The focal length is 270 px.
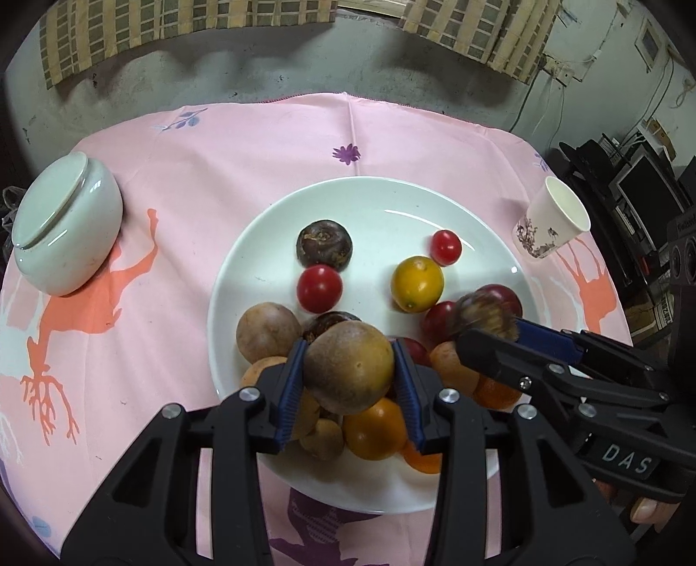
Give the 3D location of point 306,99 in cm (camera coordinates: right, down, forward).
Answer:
(-6.0, -26.0, 32.5)

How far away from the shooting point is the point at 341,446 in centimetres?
12.8

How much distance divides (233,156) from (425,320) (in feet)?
0.776

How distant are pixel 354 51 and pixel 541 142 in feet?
2.942

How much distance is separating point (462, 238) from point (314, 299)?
0.152 meters

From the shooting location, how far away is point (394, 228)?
22.9 centimetres

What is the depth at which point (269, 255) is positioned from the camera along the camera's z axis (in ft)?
0.619

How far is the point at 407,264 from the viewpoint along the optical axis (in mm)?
182

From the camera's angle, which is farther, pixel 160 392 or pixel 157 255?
pixel 157 255

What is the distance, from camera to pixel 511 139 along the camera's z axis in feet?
1.263

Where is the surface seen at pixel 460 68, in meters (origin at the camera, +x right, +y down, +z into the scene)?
(0.367, -0.679, 0.612)

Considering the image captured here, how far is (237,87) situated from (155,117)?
0.476m

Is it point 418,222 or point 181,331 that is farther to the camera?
point 418,222

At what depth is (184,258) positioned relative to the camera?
0.183 metres

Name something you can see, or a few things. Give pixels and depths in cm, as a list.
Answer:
- tan round fruit [348,368]: 9.7 cm

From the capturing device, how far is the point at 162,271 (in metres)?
0.180

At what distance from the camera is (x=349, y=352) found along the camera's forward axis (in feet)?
0.327

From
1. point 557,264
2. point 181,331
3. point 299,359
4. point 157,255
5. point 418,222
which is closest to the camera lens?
point 299,359
